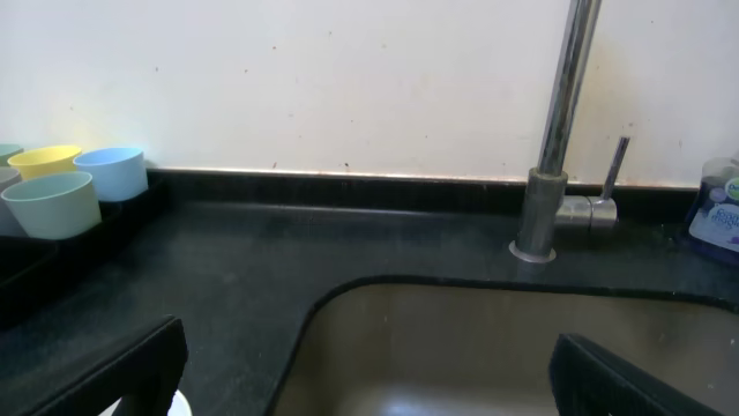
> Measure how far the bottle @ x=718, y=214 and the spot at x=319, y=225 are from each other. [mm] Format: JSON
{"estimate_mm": 431}
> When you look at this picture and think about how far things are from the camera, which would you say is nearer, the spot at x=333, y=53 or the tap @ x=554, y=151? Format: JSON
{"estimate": "tap @ x=554, y=151"}
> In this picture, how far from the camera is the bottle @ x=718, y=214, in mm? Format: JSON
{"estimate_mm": 384}
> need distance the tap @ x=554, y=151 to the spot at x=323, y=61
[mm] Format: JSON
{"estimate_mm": 274}
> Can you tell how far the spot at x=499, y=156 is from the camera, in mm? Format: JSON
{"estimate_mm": 468}
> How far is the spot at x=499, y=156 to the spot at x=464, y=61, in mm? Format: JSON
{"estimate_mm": 122}
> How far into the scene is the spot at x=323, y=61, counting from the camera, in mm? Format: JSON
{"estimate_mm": 446}
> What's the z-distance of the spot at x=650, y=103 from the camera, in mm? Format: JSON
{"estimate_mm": 421}
